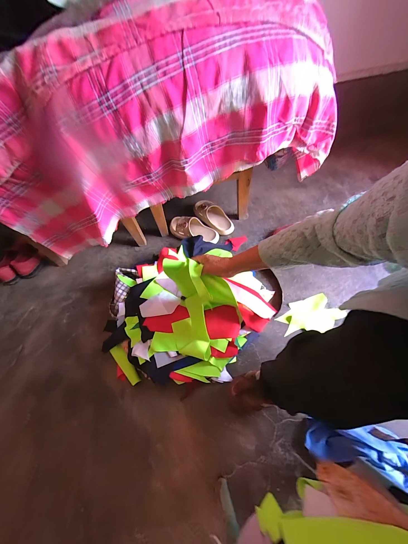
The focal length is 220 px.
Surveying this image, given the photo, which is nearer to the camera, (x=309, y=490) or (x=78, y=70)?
(x=309, y=490)

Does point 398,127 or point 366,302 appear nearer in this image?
point 366,302

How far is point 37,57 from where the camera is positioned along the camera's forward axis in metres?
0.411

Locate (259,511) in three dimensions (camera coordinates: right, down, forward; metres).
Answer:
(0.064, 0.273, 0.248)

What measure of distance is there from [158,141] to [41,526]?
946 millimetres

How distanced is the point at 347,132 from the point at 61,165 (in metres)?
1.190

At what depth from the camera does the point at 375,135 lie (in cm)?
107.1

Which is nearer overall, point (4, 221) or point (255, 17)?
point (255, 17)

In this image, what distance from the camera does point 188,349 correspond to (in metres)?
0.636

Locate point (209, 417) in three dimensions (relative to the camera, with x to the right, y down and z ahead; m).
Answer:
(0.015, 0.408, 0.608)

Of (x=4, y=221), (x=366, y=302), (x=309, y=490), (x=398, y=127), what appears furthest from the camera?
(x=398, y=127)

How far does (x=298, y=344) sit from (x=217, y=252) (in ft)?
1.599

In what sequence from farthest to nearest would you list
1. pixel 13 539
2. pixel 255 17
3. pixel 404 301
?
pixel 13 539 > pixel 255 17 > pixel 404 301

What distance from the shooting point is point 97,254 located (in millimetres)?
934

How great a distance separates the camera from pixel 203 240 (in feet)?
2.842

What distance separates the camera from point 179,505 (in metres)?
0.536

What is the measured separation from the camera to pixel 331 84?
1.747ft

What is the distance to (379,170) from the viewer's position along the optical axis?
1.144 meters

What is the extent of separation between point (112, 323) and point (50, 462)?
393mm

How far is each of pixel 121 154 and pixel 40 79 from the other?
18.2 centimetres

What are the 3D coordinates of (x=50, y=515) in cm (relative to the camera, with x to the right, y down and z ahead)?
(-37.2, 58.8, 52.4)

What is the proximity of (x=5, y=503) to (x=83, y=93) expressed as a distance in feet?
3.218

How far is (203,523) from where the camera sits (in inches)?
20.18
